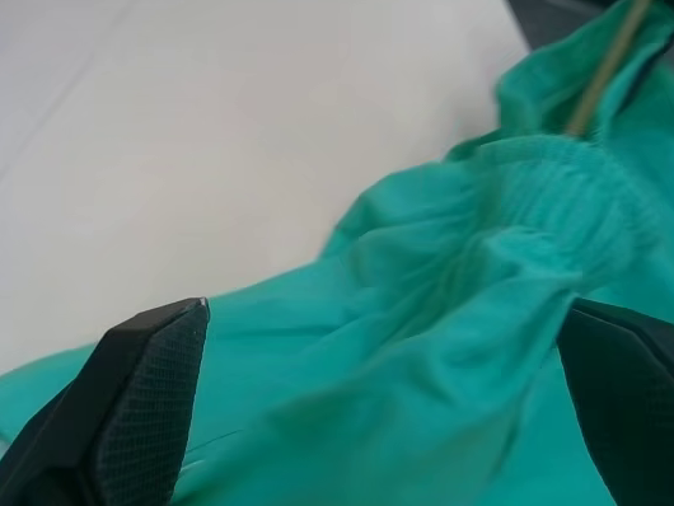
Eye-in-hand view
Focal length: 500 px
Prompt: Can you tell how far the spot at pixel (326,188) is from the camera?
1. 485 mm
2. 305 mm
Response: 2. 305 mm

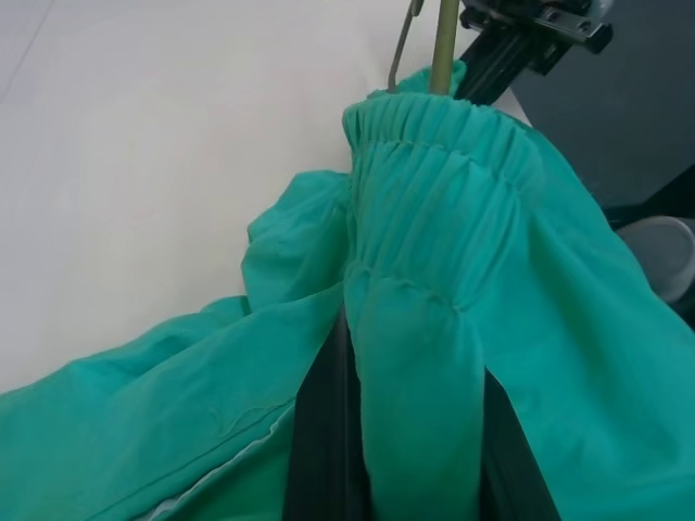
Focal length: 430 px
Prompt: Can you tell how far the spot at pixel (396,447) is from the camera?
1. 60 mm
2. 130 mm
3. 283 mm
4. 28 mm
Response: 1. 60 mm

